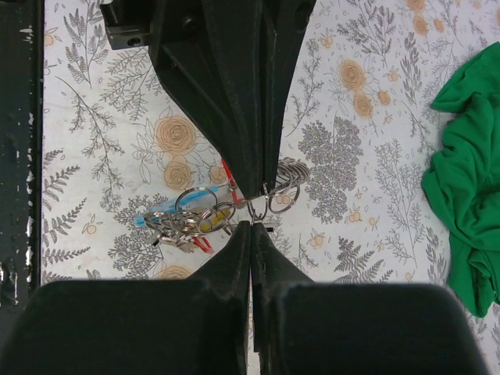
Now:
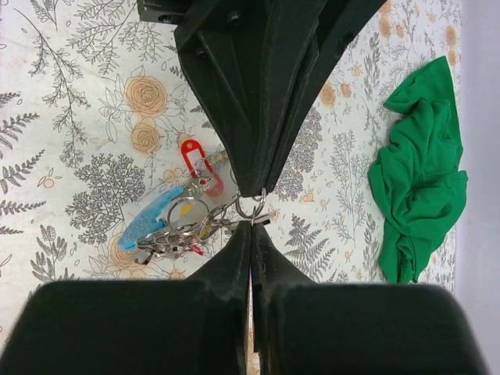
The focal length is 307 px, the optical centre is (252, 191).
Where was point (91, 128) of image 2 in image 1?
[126, 173]
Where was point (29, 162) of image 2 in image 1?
[73, 211]
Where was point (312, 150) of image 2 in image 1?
[353, 166]
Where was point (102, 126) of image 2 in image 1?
[136, 170]
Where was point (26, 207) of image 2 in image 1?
[73, 254]
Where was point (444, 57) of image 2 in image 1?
[497, 43]
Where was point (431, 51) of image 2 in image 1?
[481, 39]
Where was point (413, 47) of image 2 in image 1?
[458, 39]
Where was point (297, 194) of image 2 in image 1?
[341, 214]
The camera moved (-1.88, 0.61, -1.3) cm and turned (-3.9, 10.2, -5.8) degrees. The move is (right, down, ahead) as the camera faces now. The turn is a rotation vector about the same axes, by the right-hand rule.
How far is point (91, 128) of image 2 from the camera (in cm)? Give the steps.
In image 1: (126, 173)
Lens distortion: small
Corrected for the turn = (126, 173) rotated by (3.9, -10.2, 5.8) degrees = (59, 132)
Shift in x = 59 - 91 = -32 px
Pixels from centre = 59 - 252 = -193 px
Depth = (focal length * move right - pixels from centre * move ahead) / shift = (307 * (-1.88) - (-193) * (-1.3)) / (-32) = (-577.16 - 250.9) / (-32) = -828.06 / (-32) = 25.9 cm
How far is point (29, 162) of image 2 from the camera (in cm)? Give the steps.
In image 1: (73, 211)
Lens distortion: small
Corrected for the turn = (73, 211) rotated by (3.9, -10.2, 5.8) degrees = (-10, 168)
Shift in x = -10 - 29 = -39 px
Pixels from centre = -10 - 252 = -262 px
Depth = (focal length * move right - pixels from centre * move ahead) / shift = (307 * (-1.88) - (-262) * (-1.3)) / (-39) = (-577.16 - 340.6) / (-39) = -917.76 / (-39) = 23.5 cm
